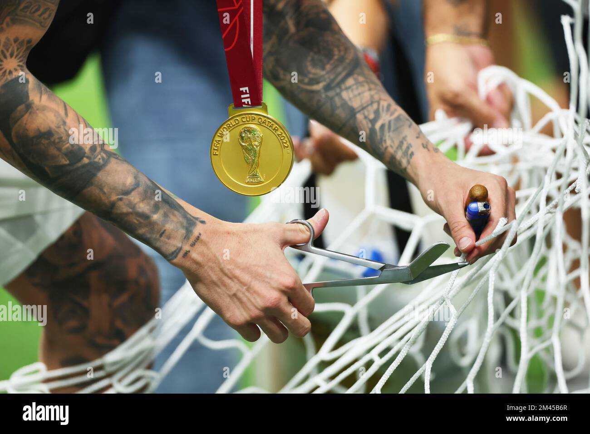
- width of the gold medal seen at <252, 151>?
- 8.1 cm
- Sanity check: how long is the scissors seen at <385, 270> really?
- 15.2 cm
